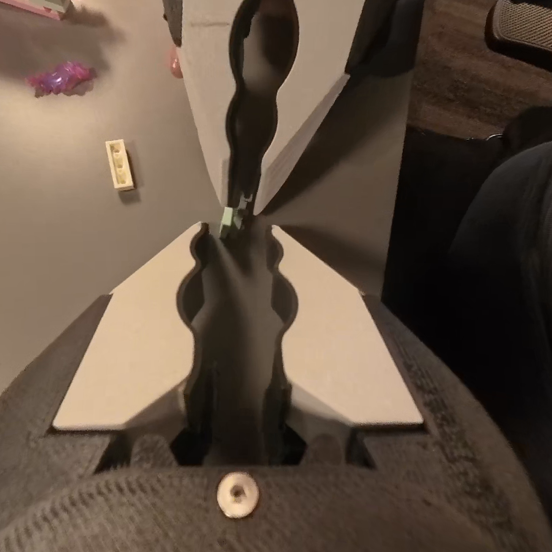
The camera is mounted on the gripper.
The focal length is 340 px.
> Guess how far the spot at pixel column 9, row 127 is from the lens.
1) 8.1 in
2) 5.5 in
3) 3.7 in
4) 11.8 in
2) 5.5 in
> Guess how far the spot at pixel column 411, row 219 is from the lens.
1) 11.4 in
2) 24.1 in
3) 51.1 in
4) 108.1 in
1) 11.4 in
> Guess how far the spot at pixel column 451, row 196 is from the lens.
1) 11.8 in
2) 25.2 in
1) 11.8 in
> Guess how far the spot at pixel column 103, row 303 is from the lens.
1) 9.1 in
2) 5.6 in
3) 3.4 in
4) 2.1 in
3) 3.4 in
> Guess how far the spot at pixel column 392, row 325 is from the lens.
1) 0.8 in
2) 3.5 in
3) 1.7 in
2) 3.5 in
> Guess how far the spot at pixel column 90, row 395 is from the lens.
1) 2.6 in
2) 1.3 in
1) 2.6 in
